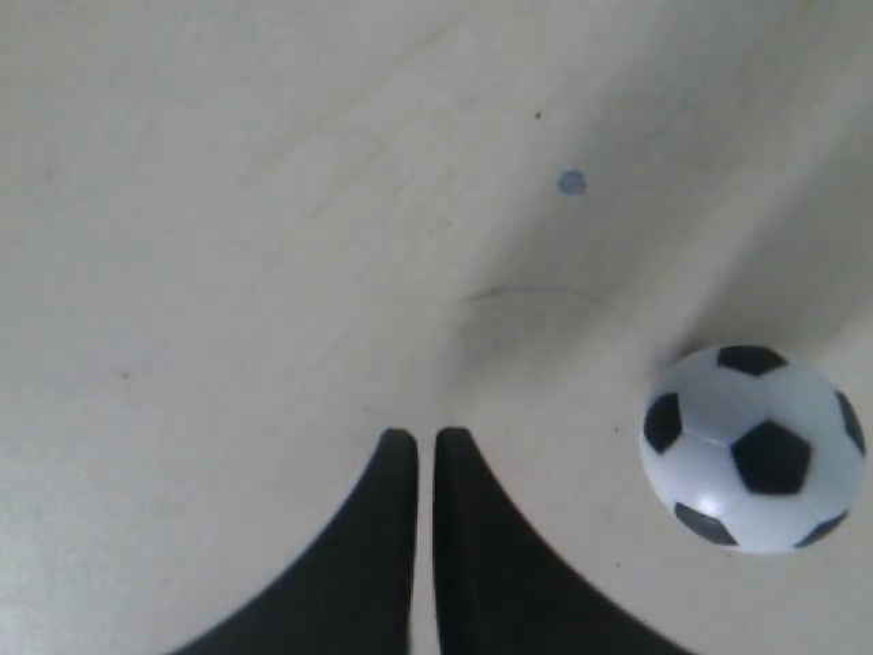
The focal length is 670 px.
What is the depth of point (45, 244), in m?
0.106
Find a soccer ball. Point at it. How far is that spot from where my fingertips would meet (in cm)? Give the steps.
Where the fingertips would meet: at (431, 478), depth ≈ 12.0 cm
Soccer ball: at (753, 442), depth ≈ 10.4 cm
Forward = object depth − fingertip depth = 10.4 − 12.0 = -1.6 cm
Right of the fingertips ≈ 4.9 cm
Down from the fingertips ≈ -1.0 cm
Distance = √(forward² + right² + down²) = √((-1.6)² + 4.9² + (-1.0)²) = 5.3 cm
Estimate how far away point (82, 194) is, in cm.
10.4
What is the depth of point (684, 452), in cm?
10.8
